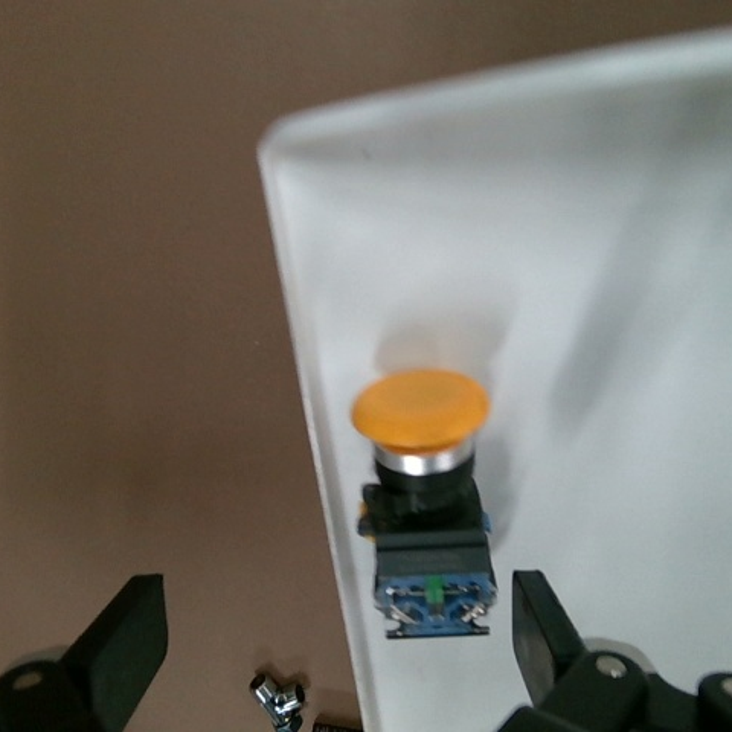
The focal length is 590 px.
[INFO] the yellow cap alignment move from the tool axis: right: 0.024 m and up: 0.047 m
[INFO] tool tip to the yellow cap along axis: 0.009 m
